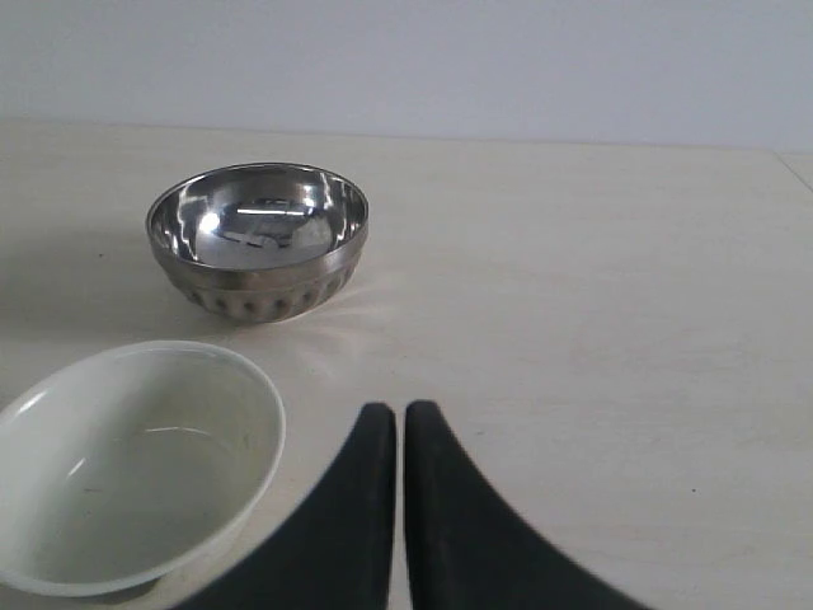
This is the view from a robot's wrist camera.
Operator: Looking down the gripper's axis, how far ahead of the tips is the White ceramic bowl at (140, 454)? [centimetres]
Robot: 16.3 cm
Operator: Up-down offset from the TCP line to the White ceramic bowl at (140, 454), per the wrist camera? [centimetres]
Robot: Down by 11.8 cm
Operator: Is the White ceramic bowl at (140, 454) found on the right side of the jaws from the camera's view? Yes or no?
Robot: No
